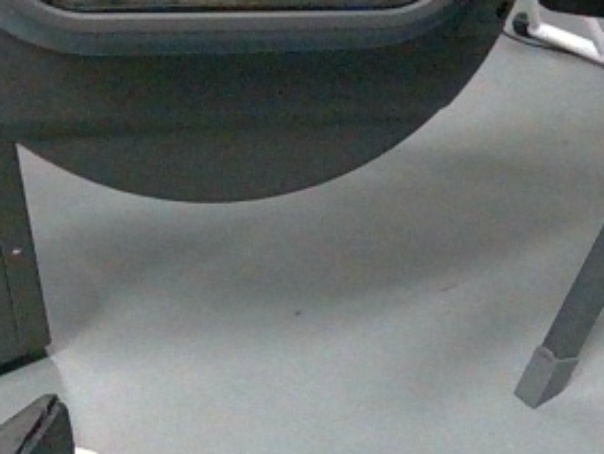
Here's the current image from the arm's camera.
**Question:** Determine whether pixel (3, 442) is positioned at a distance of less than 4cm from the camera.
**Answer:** No

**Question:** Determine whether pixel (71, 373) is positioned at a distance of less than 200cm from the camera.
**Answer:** Yes

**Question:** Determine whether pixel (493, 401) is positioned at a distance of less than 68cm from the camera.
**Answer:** No

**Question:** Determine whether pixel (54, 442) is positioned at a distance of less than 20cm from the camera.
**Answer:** Yes

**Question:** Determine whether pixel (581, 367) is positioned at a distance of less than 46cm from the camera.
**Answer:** No

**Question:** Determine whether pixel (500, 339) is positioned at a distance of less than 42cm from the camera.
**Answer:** No

